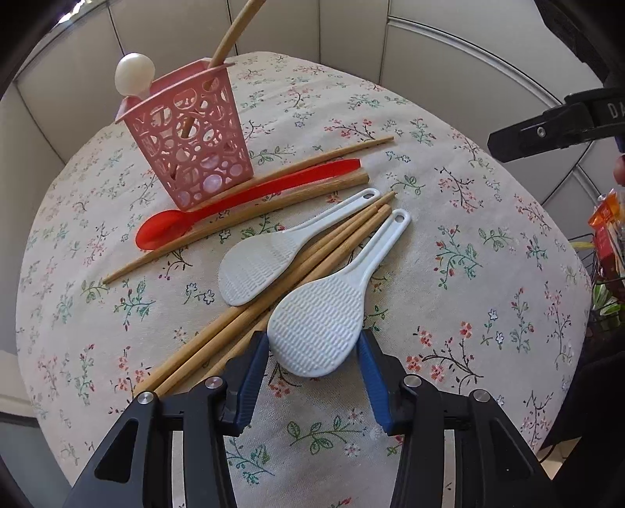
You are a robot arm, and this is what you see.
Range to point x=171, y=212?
The picture puts point x=171, y=212 at a depth of 15.3 cm.
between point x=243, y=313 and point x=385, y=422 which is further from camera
Given point x=243, y=313 and point x=385, y=422, the farther one from the lens is point x=243, y=313.
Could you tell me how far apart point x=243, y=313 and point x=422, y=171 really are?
Going straight from point x=243, y=313 to point x=422, y=171 covers 19.2 cm.
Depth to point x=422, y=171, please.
The distance from the camera to point x=422, y=171 is 19.1 cm.
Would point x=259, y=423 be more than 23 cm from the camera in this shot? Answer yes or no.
No.
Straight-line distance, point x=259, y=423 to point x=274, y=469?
The distance of point x=259, y=423 from point x=274, y=469 is about 3.2 cm.
